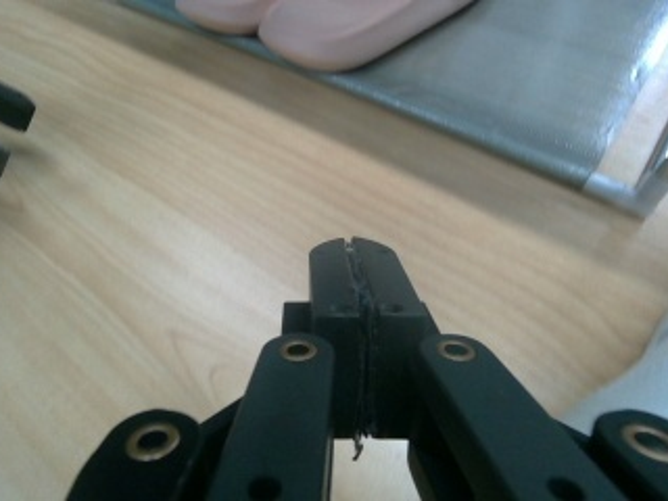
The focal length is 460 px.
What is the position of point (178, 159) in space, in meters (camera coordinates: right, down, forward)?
(-0.101, -0.059, 0.290)

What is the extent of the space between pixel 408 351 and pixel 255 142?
9.56 inches

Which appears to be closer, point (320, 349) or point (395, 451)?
point (320, 349)

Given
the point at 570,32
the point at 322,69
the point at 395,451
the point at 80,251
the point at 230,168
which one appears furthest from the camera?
the point at 570,32

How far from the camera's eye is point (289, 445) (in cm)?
5.3

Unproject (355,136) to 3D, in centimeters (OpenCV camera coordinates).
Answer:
(1.4, -7.4, 29.7)

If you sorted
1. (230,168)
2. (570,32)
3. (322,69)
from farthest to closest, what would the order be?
(570,32)
(322,69)
(230,168)

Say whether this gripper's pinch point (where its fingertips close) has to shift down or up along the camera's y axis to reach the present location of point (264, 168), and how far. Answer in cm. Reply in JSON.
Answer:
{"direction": "up", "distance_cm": 5.8}

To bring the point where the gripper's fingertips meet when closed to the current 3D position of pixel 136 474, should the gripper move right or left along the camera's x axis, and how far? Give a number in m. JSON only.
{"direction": "left", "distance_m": 0.025}

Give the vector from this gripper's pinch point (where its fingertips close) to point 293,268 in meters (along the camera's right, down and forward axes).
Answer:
(-0.025, 0.003, 0.128)

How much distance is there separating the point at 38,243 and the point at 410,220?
215 mm

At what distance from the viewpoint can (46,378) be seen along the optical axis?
0.21 meters

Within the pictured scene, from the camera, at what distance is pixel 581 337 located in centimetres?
21.5

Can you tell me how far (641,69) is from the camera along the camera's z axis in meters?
0.32

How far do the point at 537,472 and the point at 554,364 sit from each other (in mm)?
178

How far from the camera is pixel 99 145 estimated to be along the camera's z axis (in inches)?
11.85

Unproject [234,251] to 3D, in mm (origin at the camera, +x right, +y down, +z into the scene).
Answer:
(-55, 1, 247)

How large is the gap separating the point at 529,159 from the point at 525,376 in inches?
5.20

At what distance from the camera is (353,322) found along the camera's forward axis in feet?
0.26

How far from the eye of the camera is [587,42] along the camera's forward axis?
1.122ft

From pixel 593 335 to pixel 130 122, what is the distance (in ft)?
1.02

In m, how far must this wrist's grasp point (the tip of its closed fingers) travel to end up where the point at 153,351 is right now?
0.14

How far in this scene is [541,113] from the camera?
0.985ft

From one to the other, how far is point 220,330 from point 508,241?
0.516ft

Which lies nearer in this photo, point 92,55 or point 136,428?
point 136,428

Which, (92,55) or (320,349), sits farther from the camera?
(92,55)

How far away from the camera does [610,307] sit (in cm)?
22.4
